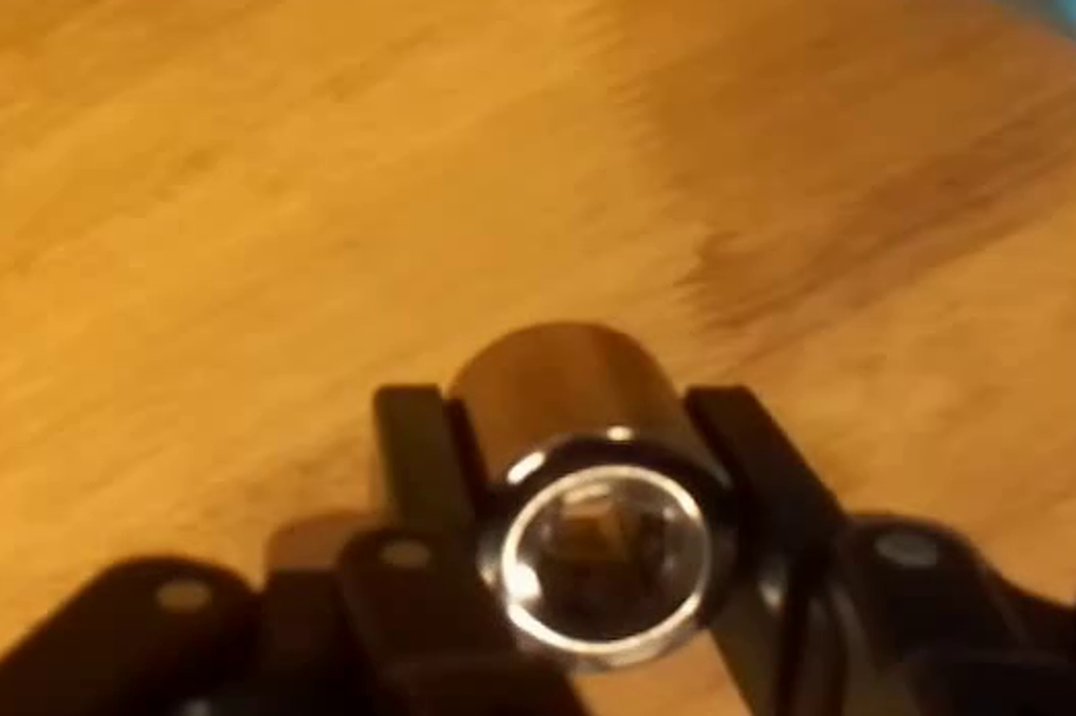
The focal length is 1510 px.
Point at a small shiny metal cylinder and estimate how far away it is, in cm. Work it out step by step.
Position in the image: (607, 540)
Endpoints: (566, 324), (624, 662)
Size in pixels = sqrt((624 - 566)^2 + (662 - 324)^2) = 343 px
Real size: about 3.7 cm
Distance = focal length * real size / size in pixels = 1510 * 3.7 / 343 = 16.3 cm
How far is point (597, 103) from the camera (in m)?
0.235
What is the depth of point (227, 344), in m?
0.243
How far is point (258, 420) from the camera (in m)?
0.248
